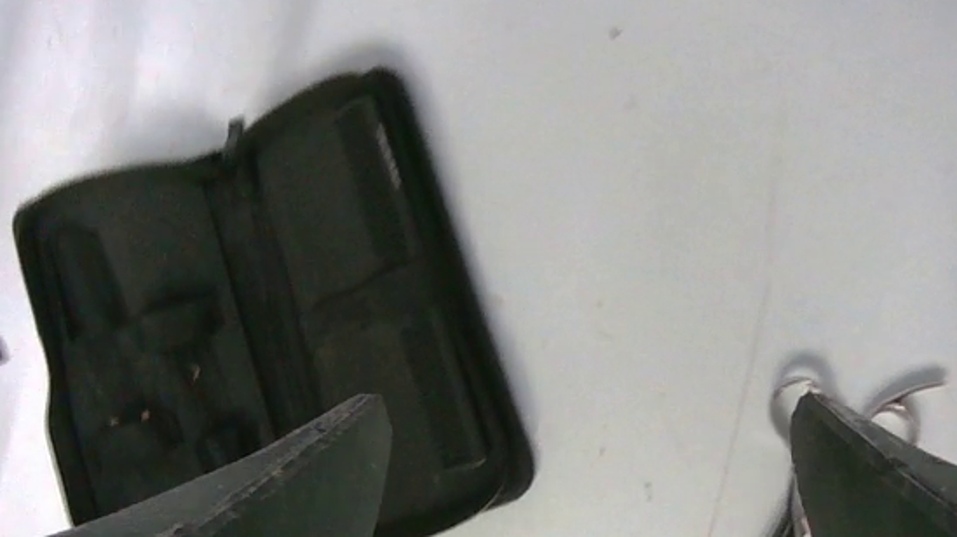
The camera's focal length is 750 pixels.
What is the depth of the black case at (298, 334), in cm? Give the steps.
Actual span ≈ 21.2 cm
Opposite edges: (49, 421), (466, 277)
Span in the image = √((466 - 49)² + (421 - 277)²) = 441 px
Distance from the camera = focal length · actual span / span in the image = 750 · 21.2 / 441 = 36.1 cm
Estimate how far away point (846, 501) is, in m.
0.119
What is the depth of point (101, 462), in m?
0.355
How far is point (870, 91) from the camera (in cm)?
30.6
